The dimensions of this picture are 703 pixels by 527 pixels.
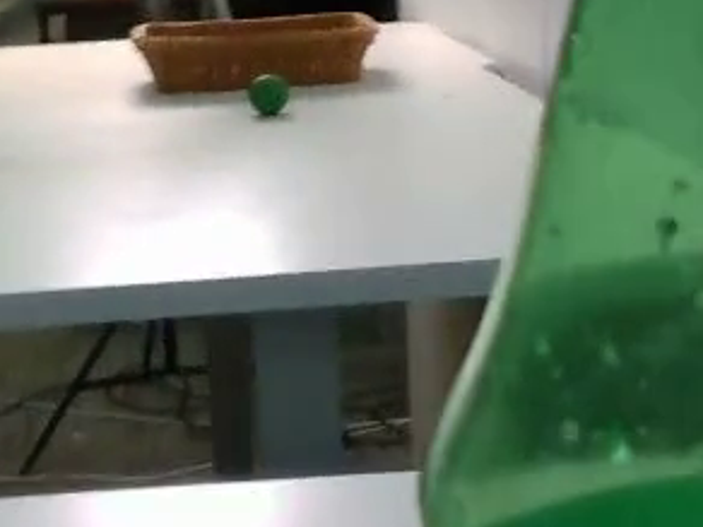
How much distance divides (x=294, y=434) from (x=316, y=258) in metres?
0.134

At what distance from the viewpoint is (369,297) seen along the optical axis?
97.3cm

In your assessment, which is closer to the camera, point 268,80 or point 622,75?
point 622,75

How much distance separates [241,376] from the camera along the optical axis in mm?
1091

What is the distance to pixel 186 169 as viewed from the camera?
1.286 m

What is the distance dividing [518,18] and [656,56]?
5.369ft

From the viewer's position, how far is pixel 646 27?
8.2cm

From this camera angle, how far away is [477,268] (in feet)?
3.215

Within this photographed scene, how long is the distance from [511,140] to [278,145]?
0.706 feet

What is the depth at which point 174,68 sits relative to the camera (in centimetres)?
170.5

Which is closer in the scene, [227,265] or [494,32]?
[227,265]

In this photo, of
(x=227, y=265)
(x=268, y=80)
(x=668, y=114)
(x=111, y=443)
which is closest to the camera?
(x=668, y=114)

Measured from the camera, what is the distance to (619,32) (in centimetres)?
8.4

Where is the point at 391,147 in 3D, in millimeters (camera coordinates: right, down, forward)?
(36, -106, 1346)

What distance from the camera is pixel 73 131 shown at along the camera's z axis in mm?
1483

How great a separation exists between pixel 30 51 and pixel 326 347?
1.225 meters

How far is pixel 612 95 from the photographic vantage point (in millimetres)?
84

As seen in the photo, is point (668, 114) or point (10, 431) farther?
point (10, 431)

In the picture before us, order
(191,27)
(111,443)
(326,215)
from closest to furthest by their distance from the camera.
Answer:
(326,215) < (191,27) < (111,443)

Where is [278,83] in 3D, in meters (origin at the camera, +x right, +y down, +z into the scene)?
(-0.077, -0.191, 1.540)

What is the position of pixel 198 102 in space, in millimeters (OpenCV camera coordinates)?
(-171, -182, 1637)

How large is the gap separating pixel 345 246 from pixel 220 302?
0.106 m
